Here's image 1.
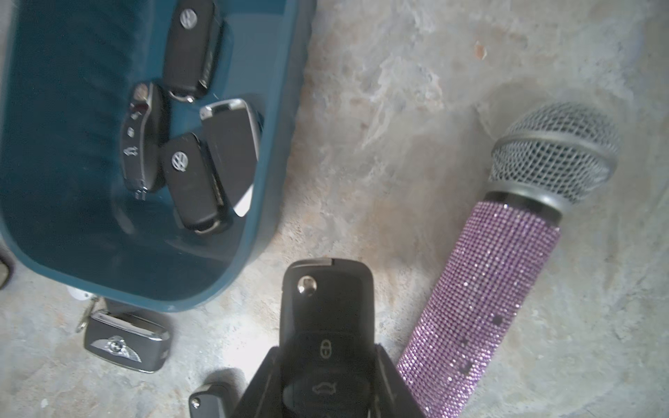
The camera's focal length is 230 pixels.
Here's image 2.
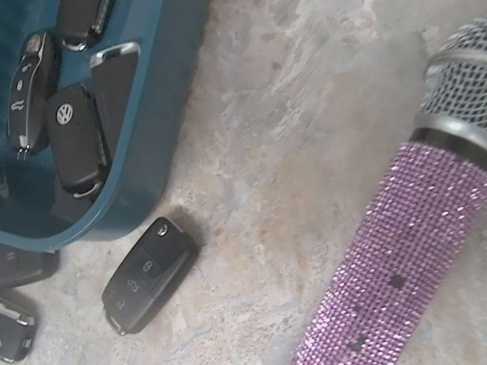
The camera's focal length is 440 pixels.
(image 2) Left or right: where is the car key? left
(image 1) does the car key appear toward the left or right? left
